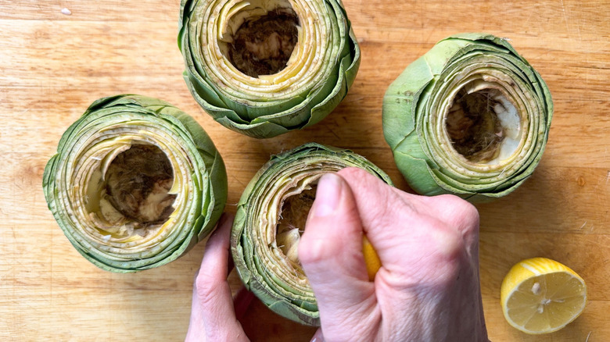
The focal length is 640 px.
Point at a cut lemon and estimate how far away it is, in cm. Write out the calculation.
Location: (542, 296)
Endpoints: (500, 298), (586, 293)
Span in pixels = √((586 - 500)² + (298 - 293)²) = 86 px
True span ≈ 5.3 cm
Depth = focal length · true span / span in pixels = 640 · 5.3 / 86 = 39.4 cm
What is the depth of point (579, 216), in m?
0.427
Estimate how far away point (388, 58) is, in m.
0.418
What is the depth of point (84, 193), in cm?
35.7
